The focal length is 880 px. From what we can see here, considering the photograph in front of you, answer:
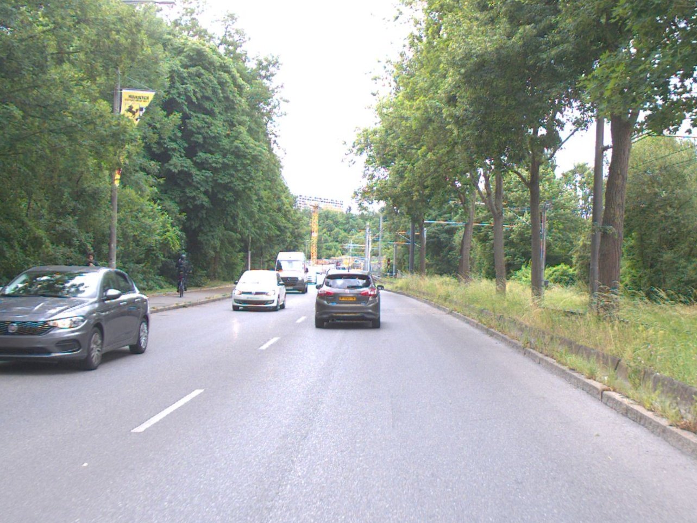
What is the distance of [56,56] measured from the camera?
23.2 meters

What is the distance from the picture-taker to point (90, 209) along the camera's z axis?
109 feet

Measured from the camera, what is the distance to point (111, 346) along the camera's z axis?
1403cm

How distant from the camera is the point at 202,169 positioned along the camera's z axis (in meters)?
50.3

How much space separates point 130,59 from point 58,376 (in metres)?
13.2

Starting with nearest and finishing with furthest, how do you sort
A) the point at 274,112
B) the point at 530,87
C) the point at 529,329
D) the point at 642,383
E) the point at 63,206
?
the point at 642,383 → the point at 529,329 → the point at 530,87 → the point at 63,206 → the point at 274,112

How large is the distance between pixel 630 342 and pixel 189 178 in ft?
134

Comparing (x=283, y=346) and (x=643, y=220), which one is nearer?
(x=283, y=346)

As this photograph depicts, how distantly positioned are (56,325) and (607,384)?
320 inches

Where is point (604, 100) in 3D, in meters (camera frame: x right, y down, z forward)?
(4.14, -2.48, 13.90)

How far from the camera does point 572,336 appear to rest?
50.6 ft

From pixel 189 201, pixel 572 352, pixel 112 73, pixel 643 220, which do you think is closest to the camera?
pixel 572 352

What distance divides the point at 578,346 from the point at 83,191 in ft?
77.4

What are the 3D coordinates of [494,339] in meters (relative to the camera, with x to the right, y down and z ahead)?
(3.30, 1.68, 19.61)

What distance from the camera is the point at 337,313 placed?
74.5ft

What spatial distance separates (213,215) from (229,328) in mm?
29456

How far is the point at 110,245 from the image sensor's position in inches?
1365

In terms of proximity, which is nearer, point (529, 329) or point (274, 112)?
point (529, 329)

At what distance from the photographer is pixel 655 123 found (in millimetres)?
13216

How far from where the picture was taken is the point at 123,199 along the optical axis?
39.7m

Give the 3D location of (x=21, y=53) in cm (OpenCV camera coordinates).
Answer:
(-719, -438, 2012)

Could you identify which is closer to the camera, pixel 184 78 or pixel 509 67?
pixel 509 67

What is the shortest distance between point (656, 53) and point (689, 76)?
1067 millimetres
